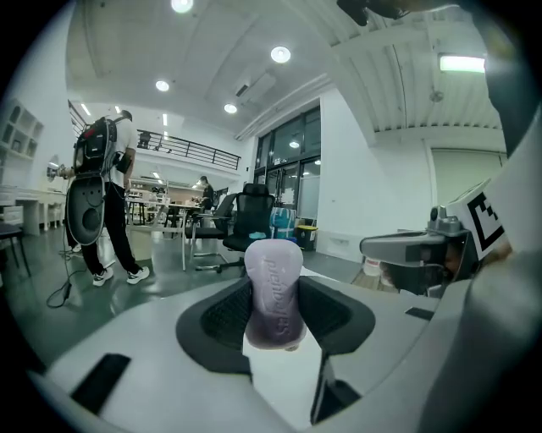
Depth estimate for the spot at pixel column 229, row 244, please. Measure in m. about 1.15 m
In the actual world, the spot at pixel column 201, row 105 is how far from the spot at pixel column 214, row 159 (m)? about 2.41 m
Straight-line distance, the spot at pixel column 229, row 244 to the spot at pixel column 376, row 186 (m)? about 2.67 m
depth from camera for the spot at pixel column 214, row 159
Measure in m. about 5.31 m
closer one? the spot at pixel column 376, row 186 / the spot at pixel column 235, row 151 the spot at pixel column 376, row 186
